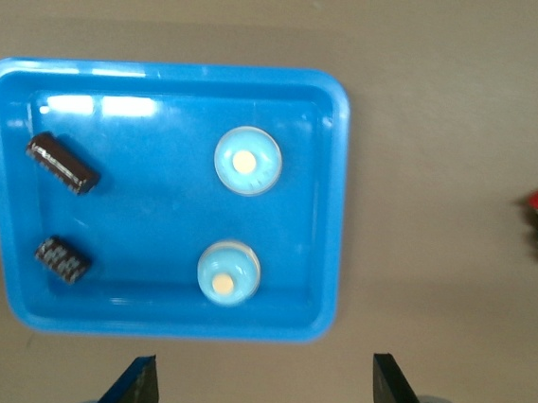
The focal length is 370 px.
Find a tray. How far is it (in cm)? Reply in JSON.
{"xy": [147, 123], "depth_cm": 35.9}
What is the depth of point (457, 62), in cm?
34.7
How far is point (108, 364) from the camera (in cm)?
41.8
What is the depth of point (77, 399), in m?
0.429
